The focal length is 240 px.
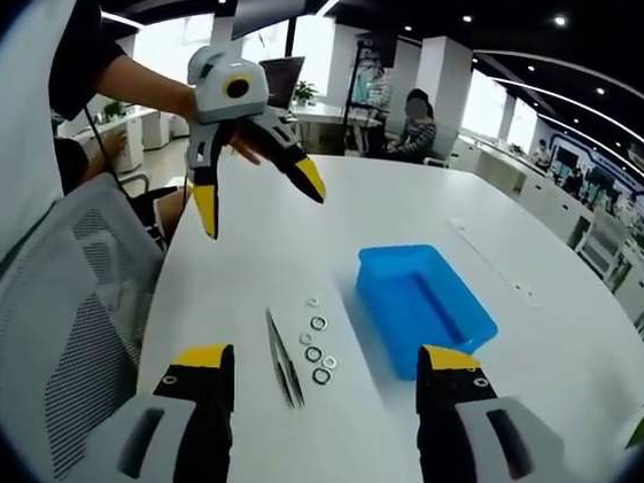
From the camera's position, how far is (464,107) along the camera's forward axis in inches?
137.07

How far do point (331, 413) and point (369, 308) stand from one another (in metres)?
0.140

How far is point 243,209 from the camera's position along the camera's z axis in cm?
45.5

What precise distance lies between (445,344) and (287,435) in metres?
0.207

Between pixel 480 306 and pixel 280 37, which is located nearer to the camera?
pixel 480 306

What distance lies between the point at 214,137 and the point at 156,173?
2979mm

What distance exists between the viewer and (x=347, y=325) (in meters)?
0.270

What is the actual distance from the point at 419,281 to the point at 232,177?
503 millimetres

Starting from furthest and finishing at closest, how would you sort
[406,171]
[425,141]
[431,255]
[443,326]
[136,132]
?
1. [136,132]
2. [425,141]
3. [406,171]
4. [431,255]
5. [443,326]

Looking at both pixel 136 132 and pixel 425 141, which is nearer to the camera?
pixel 425 141

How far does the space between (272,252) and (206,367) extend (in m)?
0.286

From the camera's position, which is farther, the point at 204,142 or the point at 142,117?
the point at 142,117

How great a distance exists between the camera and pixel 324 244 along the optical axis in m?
0.394

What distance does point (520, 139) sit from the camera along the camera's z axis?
4011 mm

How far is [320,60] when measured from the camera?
3.463 m

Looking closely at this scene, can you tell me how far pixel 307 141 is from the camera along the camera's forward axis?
119.69 inches

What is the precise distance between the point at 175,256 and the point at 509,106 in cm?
678.5

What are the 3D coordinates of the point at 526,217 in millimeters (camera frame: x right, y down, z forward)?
(775, -90, 677)

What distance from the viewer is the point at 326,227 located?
0.435 m

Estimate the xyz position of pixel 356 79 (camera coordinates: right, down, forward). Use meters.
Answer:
(0.279, -1.344, 1.677)

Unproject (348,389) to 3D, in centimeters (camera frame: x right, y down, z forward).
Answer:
(2.5, 14.4, 20.4)

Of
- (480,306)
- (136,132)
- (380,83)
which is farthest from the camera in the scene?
(136,132)

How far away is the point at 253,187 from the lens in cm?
54.3
